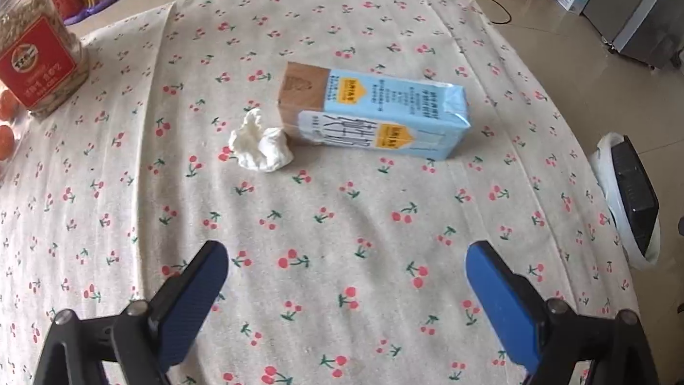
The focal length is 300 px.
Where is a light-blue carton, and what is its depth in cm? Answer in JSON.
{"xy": [340, 108], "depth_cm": 16.9}
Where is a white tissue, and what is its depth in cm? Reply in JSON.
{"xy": [260, 149], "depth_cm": 18.9}
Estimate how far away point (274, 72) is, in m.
0.24
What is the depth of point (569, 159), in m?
0.23
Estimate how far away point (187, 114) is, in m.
0.21
